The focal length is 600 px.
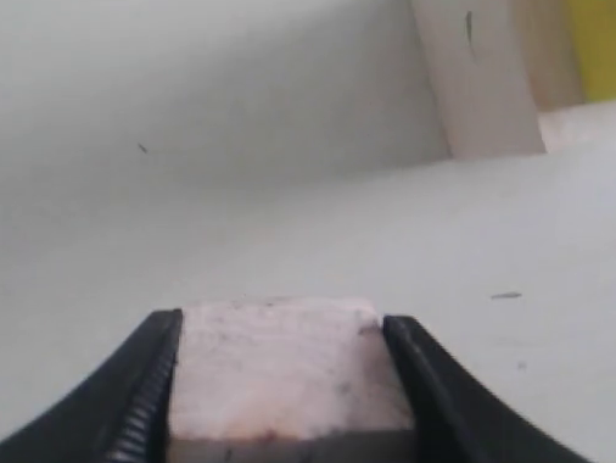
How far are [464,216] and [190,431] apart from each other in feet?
0.703

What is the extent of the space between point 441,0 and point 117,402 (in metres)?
0.193

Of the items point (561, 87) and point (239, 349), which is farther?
point (561, 87)

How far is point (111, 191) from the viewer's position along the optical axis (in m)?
0.249

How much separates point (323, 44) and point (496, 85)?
0.081 m

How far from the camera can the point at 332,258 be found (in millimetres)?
265

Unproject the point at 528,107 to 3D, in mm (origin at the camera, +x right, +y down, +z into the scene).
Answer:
(69, -39, 189)

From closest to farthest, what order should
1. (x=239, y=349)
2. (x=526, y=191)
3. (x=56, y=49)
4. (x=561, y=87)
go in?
(x=239, y=349) < (x=561, y=87) < (x=56, y=49) < (x=526, y=191)

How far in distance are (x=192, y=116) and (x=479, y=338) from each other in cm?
16.1

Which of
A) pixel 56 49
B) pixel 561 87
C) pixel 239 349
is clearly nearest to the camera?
pixel 239 349

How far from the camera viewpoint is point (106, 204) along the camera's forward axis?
0.249 meters

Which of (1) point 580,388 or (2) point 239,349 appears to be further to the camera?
(1) point 580,388

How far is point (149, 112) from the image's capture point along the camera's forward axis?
0.247m

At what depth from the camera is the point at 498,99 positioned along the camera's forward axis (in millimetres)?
206

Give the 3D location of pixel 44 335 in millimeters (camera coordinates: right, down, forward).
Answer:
(-111, 44, 253)

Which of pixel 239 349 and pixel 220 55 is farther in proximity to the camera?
pixel 220 55

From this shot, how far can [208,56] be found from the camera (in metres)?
0.247

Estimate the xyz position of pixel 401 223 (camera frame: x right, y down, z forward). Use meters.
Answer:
(0.041, -0.004, 0.267)

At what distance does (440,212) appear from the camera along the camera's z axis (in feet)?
0.882

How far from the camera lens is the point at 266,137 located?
0.255 meters

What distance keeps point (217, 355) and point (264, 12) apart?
0.186 meters

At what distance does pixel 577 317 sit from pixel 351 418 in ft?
0.755

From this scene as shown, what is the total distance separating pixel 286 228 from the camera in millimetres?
261
